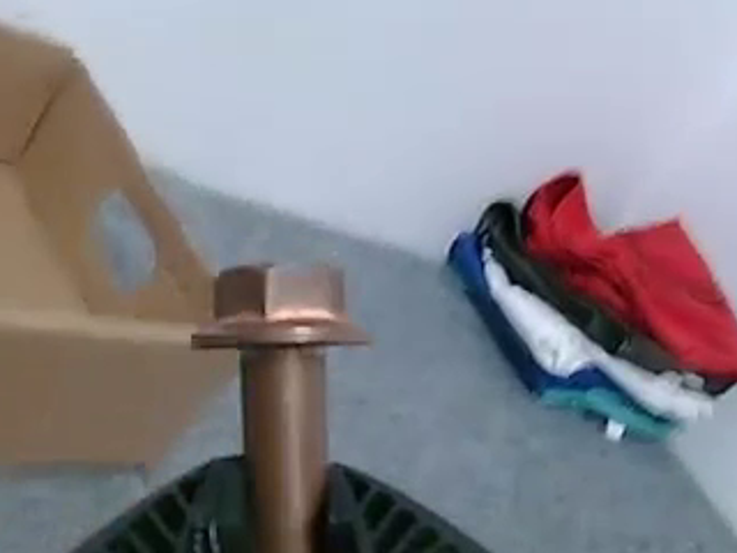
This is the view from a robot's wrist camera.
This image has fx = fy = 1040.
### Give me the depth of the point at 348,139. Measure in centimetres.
Approx. 64.6 cm.

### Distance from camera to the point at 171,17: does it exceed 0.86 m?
No.

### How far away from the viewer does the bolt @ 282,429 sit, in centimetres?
Approx. 11.8 cm.

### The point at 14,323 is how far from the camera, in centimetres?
Approx. 29.7 cm.

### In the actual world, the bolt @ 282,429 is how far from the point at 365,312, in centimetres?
Approx. 49.9 cm.

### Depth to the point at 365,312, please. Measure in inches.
Approx. 24.3 in.

